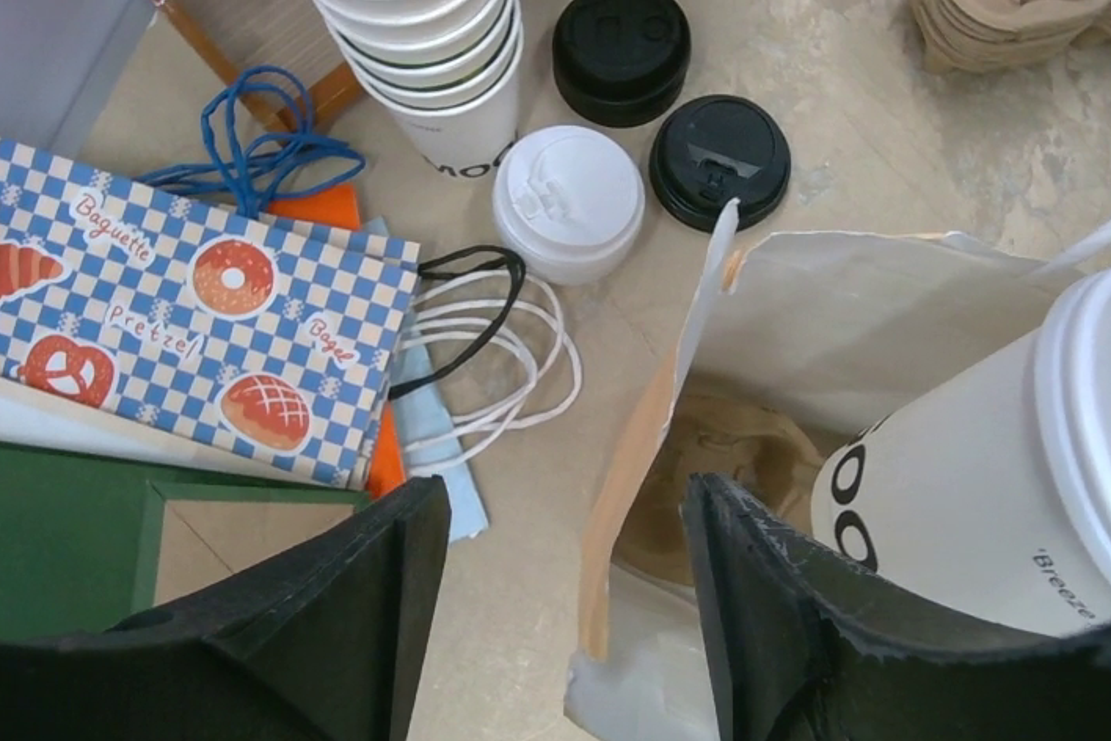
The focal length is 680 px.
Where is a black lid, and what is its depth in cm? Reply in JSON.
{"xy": [721, 146], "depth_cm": 42.7}
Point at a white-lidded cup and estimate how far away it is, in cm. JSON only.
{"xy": [568, 190], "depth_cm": 39.4}
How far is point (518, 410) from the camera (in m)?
0.412
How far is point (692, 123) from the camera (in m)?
0.429
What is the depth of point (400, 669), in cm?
11.0
